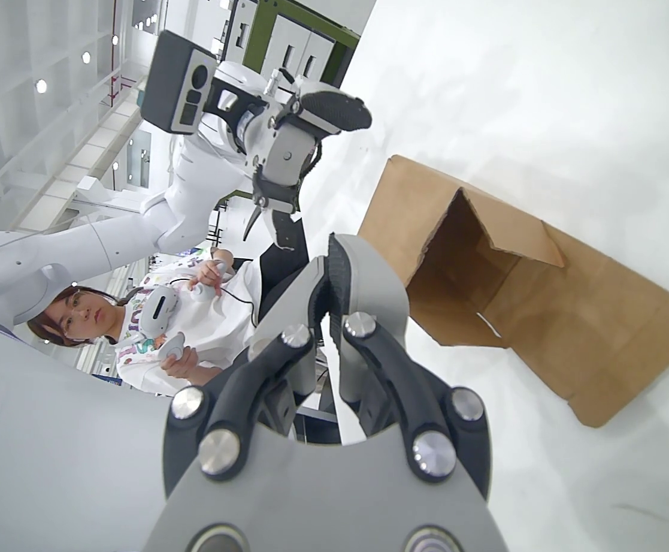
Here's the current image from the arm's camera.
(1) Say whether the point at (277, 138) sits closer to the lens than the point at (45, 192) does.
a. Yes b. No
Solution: a
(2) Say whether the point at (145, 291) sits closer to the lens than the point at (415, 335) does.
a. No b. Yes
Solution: a
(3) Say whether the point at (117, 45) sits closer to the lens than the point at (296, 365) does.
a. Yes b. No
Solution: b
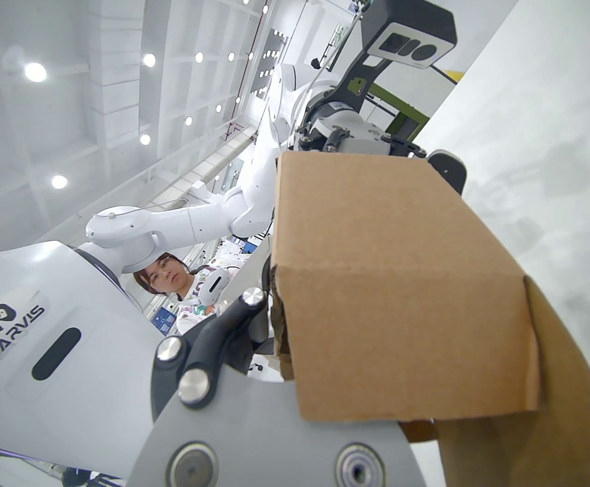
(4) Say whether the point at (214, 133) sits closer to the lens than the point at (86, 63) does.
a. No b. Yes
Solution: a
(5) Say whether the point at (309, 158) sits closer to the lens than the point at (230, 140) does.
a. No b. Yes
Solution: b
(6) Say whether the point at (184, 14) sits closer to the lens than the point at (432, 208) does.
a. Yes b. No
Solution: b
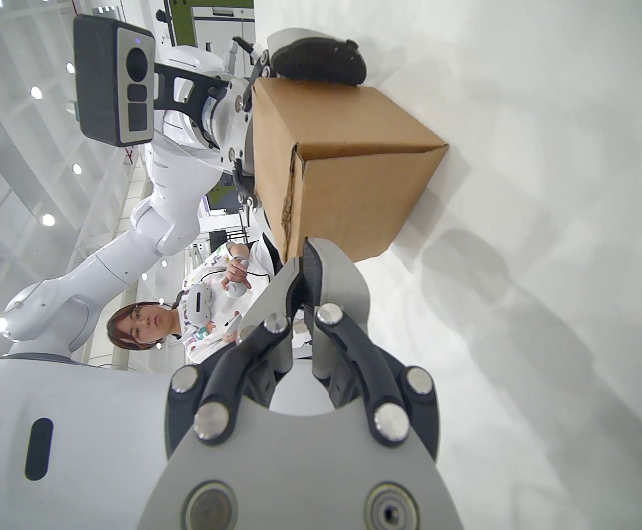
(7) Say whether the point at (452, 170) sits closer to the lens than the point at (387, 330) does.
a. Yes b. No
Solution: a
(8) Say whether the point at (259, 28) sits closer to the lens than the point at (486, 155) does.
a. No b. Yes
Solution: a
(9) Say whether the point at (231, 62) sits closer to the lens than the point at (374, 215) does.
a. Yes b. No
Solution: b
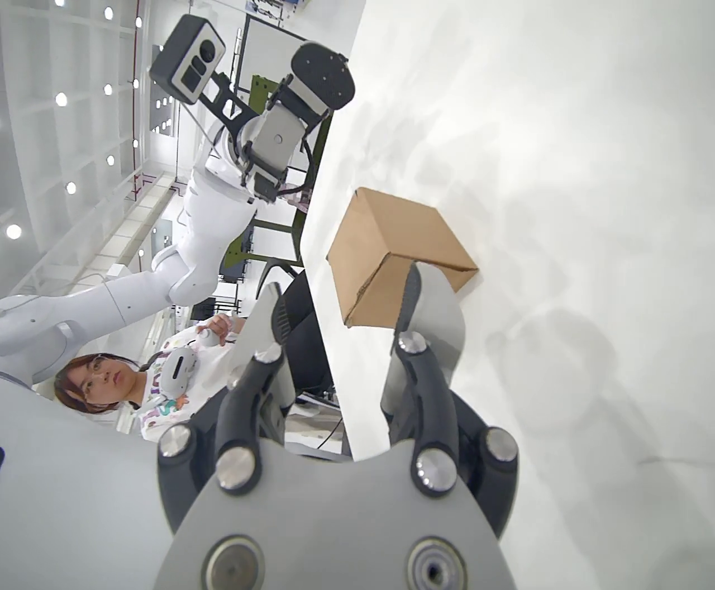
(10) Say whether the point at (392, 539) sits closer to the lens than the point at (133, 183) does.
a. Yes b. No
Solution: a
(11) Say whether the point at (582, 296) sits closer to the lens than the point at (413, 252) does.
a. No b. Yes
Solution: b
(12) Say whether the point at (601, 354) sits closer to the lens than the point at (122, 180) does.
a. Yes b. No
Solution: a
